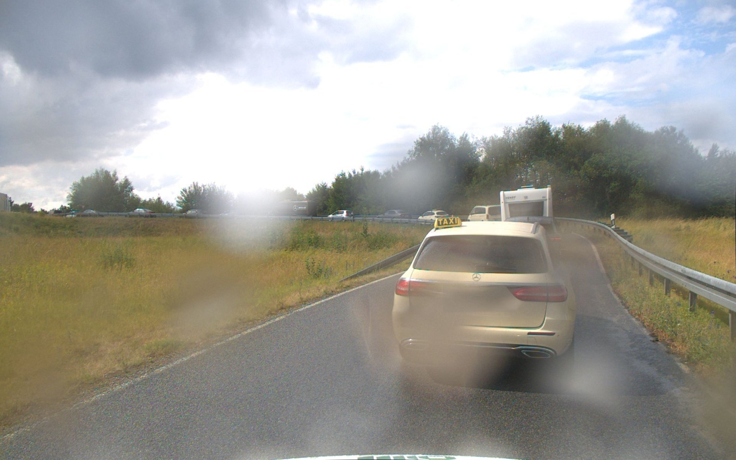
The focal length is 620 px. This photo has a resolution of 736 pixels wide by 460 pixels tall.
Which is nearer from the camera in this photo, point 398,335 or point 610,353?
point 398,335

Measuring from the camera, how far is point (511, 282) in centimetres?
558

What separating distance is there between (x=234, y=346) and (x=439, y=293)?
314 cm

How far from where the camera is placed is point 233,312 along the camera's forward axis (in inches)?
417

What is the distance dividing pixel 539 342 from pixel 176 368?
3.71 metres

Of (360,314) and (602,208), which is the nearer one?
(360,314)

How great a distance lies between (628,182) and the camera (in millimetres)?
66447

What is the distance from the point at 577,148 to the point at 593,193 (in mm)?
6431

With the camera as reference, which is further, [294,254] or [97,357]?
[294,254]

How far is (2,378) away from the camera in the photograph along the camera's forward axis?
6.50 meters

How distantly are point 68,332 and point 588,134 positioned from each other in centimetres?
6658

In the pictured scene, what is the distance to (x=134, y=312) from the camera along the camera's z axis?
11.0 metres

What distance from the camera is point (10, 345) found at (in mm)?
8024

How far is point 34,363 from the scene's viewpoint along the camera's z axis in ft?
23.1

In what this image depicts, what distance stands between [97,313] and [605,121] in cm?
7214

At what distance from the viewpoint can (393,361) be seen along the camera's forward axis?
572cm

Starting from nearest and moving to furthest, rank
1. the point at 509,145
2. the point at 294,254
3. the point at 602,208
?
1. the point at 294,254
2. the point at 602,208
3. the point at 509,145

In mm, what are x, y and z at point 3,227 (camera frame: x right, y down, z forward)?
(-47623, 165, 79514)

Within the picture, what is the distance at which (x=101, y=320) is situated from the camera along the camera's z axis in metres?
9.80

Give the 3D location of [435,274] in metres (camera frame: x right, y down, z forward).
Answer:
(0.57, 0.43, 5.80)

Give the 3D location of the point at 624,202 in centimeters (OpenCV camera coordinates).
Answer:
(2645, -243, 6543)

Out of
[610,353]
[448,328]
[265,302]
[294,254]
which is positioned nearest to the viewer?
[448,328]

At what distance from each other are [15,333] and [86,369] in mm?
3286
